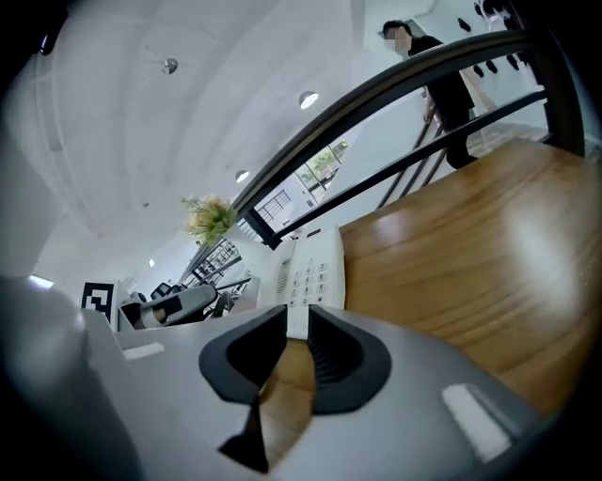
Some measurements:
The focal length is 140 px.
estimated depth of the telephone at [310, 271]: 31.2 cm
estimated depth of the spot at pixel [289, 297]: 30.2 cm
estimated depth of the spot at pixel [394, 244]: 28.0 cm
